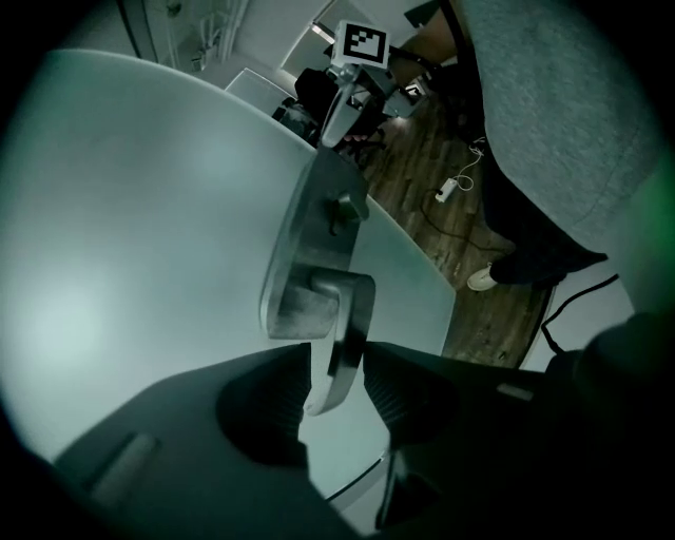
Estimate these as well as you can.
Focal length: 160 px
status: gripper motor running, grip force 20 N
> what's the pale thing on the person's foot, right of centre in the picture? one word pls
Shoe
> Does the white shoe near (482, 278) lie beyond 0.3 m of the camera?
Yep
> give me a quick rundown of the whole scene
A dark two-fingered gripper is at a metal lever handle mounted on a pale, frosted-looking panel. Someone in a grey top and dark trousers stands on the right, over a wood-look floor with a white power strip and cables. A square black-and-white marker is visible near the top, with some clutter behind it.
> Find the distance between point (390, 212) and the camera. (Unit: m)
Approximately 1.245 m.
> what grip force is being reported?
20 N
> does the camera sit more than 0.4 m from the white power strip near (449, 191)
Yep
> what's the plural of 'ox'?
Oxen
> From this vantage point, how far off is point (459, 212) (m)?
Estimated at 0.853 m.
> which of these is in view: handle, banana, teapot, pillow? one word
Handle
